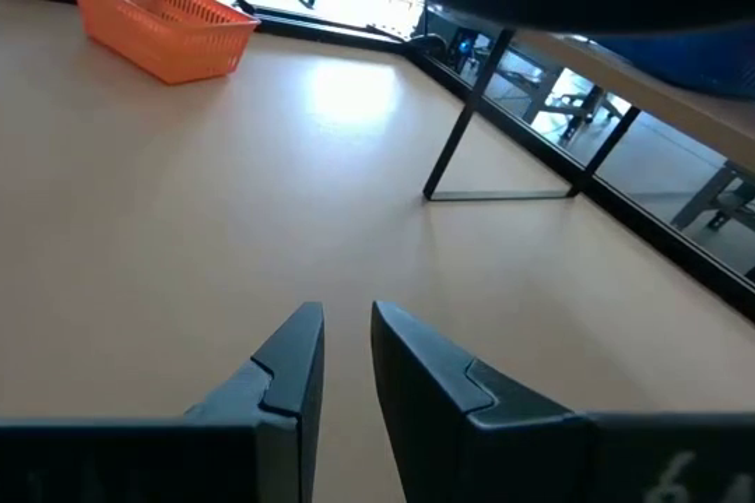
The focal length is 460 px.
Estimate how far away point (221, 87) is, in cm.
44.1
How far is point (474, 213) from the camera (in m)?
0.393
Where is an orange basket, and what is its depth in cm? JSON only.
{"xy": [182, 37], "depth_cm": 38.3}
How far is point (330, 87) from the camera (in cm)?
52.5
